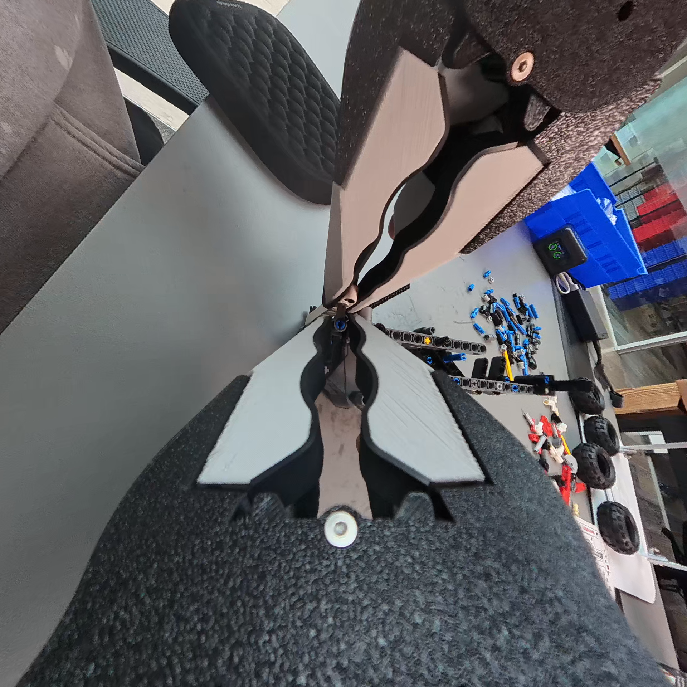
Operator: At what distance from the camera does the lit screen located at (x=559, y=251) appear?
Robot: 53.2 cm.
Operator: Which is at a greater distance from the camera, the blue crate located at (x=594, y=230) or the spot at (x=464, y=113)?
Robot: The blue crate located at (x=594, y=230).
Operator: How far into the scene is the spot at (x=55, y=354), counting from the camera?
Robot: 12.9 cm.
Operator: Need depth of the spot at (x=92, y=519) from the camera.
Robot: 12.1 cm.
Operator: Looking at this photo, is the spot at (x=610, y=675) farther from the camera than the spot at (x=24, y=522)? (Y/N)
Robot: N.
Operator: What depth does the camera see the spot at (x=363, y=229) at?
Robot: 11.9 cm.
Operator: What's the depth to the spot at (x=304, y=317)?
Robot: 21.1 cm.
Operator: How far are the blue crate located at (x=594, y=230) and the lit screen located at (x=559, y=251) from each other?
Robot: 8.7 cm.
